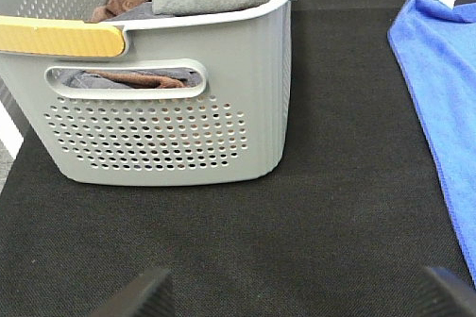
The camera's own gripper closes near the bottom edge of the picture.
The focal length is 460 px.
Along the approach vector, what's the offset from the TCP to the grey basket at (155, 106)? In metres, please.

~0.293 metres.

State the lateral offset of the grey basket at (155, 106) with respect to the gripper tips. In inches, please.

4.5 inches left.

